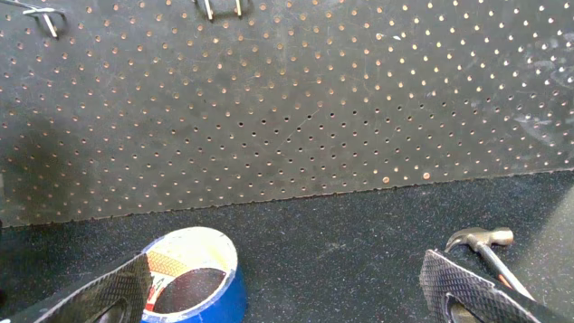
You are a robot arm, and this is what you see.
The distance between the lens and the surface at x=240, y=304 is 24 centimeters.
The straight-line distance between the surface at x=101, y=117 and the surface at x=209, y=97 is 12 centimeters.
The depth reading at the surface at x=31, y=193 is 36 centimeters.
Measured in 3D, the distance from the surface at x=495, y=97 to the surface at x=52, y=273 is 52 centimeters.
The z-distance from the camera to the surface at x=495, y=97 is 33 centimeters.
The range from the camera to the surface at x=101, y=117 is 32 centimeters.
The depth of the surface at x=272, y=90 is 32 centimeters.
